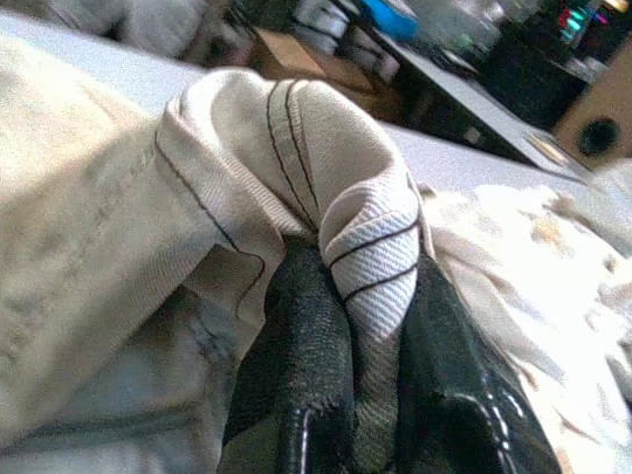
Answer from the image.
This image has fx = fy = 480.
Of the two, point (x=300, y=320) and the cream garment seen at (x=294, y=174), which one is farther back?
cream garment seen at (x=294, y=174)

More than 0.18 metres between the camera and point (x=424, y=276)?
No

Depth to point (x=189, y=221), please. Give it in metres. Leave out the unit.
0.09

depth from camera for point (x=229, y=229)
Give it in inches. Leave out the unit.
4

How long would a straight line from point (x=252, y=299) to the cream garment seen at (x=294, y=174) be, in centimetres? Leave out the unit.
3

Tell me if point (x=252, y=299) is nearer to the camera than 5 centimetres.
No

